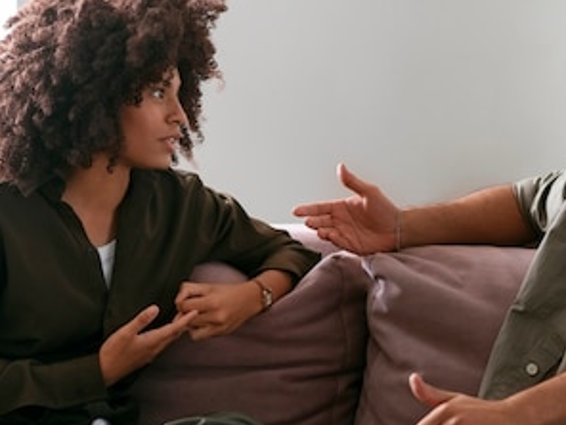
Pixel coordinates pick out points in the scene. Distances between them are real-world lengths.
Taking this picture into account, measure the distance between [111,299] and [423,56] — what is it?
112cm

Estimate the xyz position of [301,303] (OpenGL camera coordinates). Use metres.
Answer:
(0.03, -0.16, -2.68)

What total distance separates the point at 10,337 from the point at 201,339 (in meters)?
0.33

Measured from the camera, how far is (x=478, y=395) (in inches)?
98.6

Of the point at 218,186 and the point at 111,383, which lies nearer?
the point at 111,383

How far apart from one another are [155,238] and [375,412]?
18.9 inches

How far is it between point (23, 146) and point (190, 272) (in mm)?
359

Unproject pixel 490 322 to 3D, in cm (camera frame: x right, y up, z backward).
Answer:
(35, -19, -258)

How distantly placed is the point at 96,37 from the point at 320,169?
93 centimetres

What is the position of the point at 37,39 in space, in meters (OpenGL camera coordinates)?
(-0.42, 0.30, -2.62)

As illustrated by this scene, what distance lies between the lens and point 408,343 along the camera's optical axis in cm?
261

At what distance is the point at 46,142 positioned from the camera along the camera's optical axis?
8.42 feet

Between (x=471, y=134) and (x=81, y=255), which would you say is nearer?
(x=81, y=255)

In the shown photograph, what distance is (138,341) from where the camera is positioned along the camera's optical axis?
2499 mm

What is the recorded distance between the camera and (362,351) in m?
2.71

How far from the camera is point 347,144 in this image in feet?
11.1

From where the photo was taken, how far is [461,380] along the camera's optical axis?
2559mm

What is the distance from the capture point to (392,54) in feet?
11.1

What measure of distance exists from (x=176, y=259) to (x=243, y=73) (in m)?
0.90

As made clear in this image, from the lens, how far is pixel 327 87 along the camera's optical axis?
3.41 m

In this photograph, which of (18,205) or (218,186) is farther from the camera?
(218,186)
